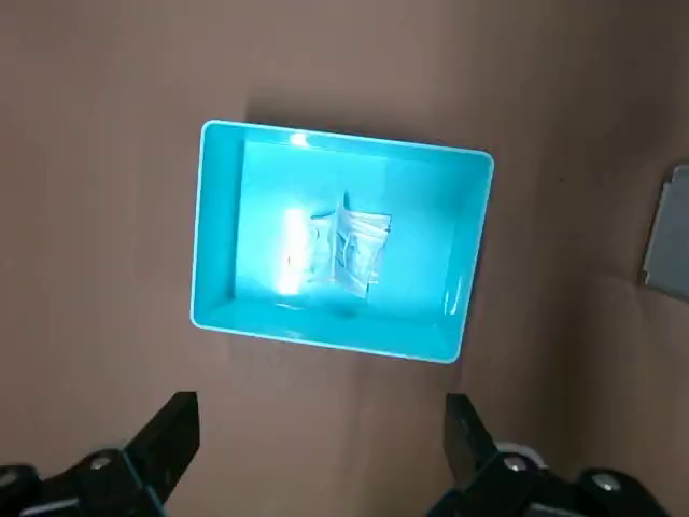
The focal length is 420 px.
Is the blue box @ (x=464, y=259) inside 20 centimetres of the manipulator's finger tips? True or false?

false

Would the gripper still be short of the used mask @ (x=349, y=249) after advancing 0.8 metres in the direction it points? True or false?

false

